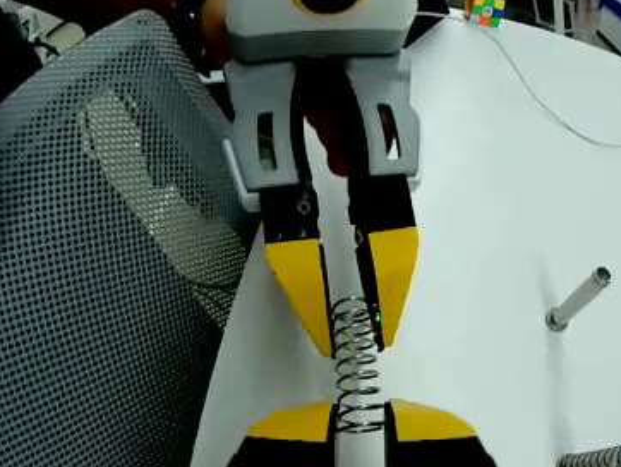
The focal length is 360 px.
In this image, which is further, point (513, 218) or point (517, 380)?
point (513, 218)

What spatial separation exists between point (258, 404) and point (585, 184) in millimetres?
319

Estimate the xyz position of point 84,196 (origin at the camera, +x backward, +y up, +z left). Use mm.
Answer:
(-166, 19, 122)

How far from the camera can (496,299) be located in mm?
202

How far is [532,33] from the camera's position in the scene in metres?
0.489

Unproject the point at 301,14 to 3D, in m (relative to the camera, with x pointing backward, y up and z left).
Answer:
(-0.117, 0.081, 0.006)

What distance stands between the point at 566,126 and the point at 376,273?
0.337 metres

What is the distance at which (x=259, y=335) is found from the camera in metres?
0.203

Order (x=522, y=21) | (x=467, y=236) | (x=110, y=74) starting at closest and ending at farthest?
(x=110, y=74)
(x=467, y=236)
(x=522, y=21)

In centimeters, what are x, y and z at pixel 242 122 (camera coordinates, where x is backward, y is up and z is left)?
(-14.0, 4.4, 2.8)

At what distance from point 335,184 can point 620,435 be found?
0.882 ft

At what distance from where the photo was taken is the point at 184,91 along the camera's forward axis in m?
0.207

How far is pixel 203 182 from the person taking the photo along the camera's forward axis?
0.776 feet

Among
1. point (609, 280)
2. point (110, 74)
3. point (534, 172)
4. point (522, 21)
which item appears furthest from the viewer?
point (522, 21)

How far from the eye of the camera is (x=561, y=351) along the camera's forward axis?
17.5 cm

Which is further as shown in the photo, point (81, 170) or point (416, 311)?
point (416, 311)

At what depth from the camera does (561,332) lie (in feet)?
0.597

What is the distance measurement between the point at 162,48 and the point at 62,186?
99 millimetres

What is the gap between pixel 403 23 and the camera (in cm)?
12.6

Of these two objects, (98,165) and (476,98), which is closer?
(98,165)

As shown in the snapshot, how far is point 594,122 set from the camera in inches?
12.47

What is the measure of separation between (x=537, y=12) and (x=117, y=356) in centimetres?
248.3

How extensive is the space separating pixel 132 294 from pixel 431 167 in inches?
9.25
